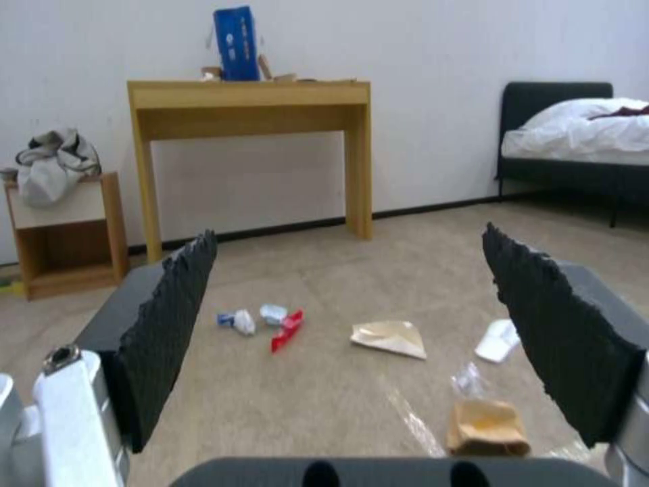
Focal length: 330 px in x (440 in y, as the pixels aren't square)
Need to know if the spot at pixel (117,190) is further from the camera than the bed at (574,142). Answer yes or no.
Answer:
no
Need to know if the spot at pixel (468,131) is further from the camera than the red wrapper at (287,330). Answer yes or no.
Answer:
yes
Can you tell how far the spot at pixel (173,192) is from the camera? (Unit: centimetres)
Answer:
That's 220.8 cm.
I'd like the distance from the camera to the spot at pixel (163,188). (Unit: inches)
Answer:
Its depth is about 86.0 in.
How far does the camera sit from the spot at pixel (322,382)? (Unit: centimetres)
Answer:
Approximately 99.4 cm.
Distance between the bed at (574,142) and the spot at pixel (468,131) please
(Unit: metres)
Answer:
roughly 0.762 m
